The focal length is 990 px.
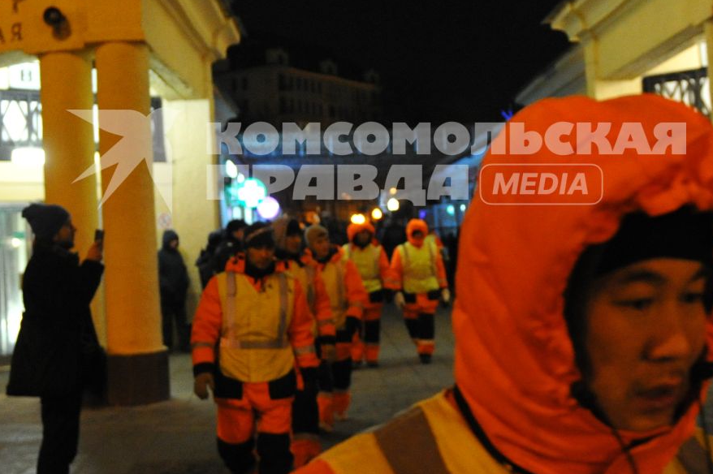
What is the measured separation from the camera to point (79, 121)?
11.8 m

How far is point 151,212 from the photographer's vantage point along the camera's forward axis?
1181 centimetres

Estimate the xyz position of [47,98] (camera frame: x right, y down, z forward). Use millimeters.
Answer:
(-3735, -1683, 11899)

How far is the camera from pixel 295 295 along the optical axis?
709 centimetres

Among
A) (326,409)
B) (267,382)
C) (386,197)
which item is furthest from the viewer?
(386,197)

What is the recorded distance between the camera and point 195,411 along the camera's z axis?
11.2 meters

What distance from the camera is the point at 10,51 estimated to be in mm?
12369

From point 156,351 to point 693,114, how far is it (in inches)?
419

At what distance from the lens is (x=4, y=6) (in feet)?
40.5

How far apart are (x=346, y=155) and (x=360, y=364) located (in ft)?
45.3

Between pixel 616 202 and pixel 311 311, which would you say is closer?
pixel 616 202

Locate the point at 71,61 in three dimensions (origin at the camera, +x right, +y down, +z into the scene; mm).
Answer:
(-3450, -2133, 11860)

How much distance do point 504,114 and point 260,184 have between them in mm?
8175

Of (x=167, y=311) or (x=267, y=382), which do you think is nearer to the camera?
(x=267, y=382)

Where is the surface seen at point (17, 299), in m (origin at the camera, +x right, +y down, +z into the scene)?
(-5.36, 0.96, 15.82)

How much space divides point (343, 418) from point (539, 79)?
16.8 metres

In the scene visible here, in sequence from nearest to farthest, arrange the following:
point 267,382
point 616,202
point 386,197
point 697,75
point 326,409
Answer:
point 616,202 < point 267,382 < point 326,409 < point 697,75 < point 386,197

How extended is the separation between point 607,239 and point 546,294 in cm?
12

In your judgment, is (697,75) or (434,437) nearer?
(434,437)

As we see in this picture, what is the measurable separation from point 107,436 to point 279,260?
3.62m

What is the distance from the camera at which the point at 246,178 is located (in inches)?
1018

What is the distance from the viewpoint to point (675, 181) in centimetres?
152

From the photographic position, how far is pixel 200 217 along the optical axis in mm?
16181
